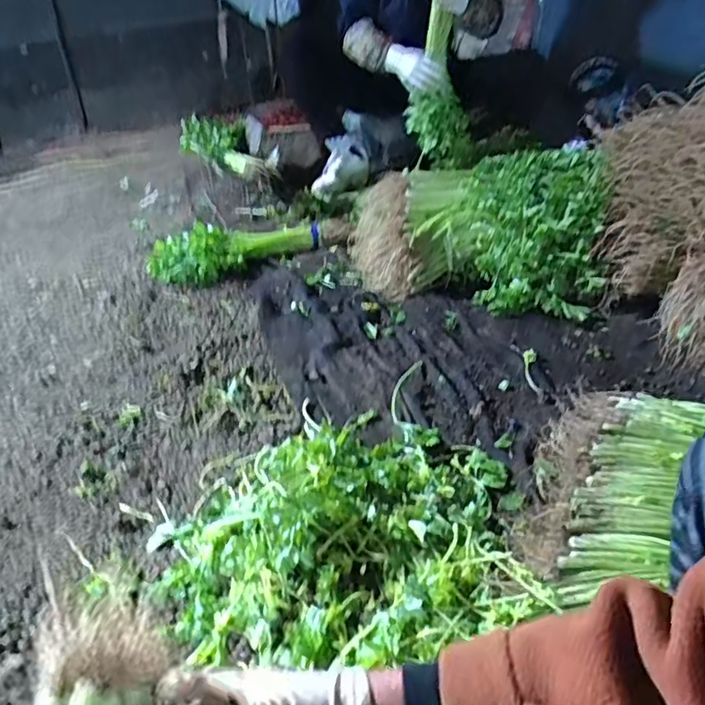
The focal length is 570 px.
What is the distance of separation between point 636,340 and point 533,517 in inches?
21.45

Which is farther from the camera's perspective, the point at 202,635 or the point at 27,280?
the point at 27,280

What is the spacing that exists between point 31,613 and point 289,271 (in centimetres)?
93.0

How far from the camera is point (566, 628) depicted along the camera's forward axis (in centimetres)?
35.6

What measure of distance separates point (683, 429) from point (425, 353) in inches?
18.74

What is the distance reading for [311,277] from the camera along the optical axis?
1.430 metres

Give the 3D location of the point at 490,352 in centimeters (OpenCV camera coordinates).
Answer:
(27.8, -0.1, 115.3)

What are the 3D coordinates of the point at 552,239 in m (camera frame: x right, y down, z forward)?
(0.421, -0.238, 1.207)

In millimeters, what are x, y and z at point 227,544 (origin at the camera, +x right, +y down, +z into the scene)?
(-180, 275, 822)

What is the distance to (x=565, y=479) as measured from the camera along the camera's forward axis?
32.48 inches

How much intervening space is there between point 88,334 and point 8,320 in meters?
0.259

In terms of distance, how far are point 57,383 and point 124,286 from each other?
0.385 m

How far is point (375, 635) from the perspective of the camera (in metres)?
0.709

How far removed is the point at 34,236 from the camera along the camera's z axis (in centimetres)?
177.3

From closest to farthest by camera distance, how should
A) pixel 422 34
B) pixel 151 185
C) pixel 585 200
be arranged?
1. pixel 585 200
2. pixel 422 34
3. pixel 151 185

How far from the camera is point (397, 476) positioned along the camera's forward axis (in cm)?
86.5

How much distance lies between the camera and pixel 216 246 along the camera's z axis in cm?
156.2

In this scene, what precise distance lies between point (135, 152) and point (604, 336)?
194.6 centimetres

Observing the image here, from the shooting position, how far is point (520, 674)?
0.349 m

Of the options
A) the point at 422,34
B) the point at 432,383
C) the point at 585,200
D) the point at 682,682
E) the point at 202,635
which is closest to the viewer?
the point at 682,682

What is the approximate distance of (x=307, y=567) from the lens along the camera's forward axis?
2.532ft

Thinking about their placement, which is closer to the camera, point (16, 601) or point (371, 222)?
point (16, 601)

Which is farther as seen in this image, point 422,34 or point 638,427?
point 422,34
